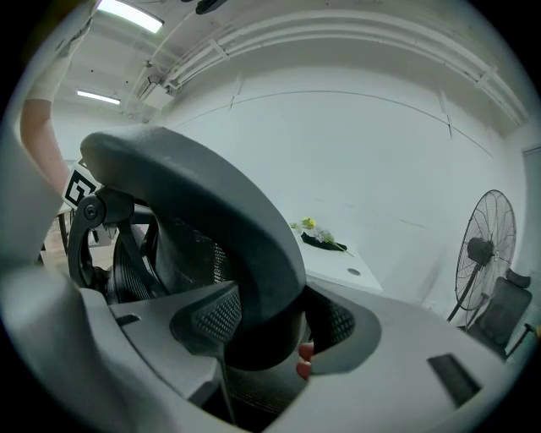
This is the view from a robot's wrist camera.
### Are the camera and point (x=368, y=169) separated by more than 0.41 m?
yes

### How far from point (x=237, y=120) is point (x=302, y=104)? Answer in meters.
0.841 m

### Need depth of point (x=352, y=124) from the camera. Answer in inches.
37.2 in

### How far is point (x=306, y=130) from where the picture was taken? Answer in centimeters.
112.3 cm

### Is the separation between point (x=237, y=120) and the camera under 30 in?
no

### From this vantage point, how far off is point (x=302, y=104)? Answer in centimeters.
111.8 cm

